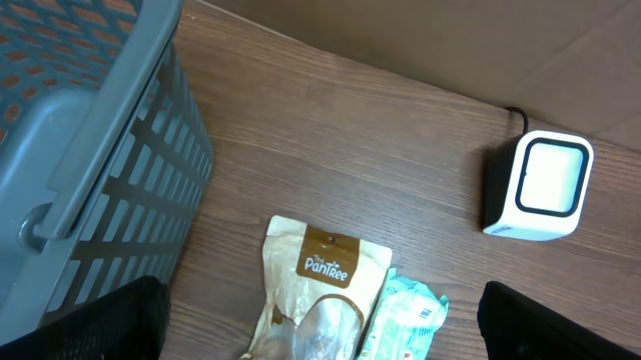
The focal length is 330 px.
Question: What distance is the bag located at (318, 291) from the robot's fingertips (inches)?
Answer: 11.0 in

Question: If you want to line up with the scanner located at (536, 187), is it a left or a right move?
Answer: Right

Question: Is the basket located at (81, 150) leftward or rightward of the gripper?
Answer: Left

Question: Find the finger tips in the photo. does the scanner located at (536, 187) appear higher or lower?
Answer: Higher

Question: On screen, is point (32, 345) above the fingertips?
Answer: No

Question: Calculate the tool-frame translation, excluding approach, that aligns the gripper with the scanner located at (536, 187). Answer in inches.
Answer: Right: 9.4 in / down: 3.7 in

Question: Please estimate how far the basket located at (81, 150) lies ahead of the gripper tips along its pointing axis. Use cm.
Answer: 5.3 cm

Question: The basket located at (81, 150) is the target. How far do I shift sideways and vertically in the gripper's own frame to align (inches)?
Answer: Left: 3.8 in / up: 1.0 in

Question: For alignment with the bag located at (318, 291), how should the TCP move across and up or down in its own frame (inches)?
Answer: Left: 0.1 in / down: 7.8 in

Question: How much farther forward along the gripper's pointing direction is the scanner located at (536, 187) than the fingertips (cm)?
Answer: 25.0 cm

